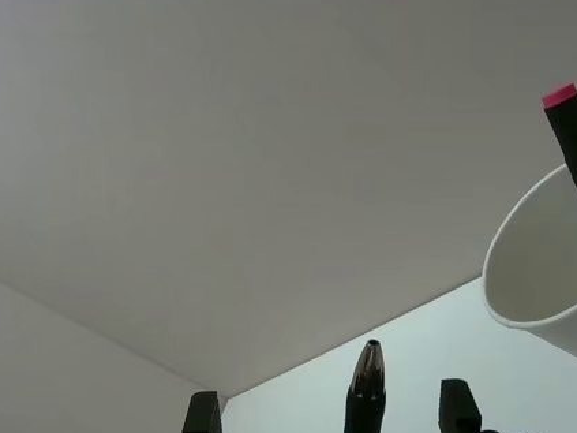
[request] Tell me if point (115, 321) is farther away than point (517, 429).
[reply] Yes.
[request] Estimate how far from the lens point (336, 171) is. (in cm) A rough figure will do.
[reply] 43cm.
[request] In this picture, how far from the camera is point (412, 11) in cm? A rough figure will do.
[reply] 31cm.
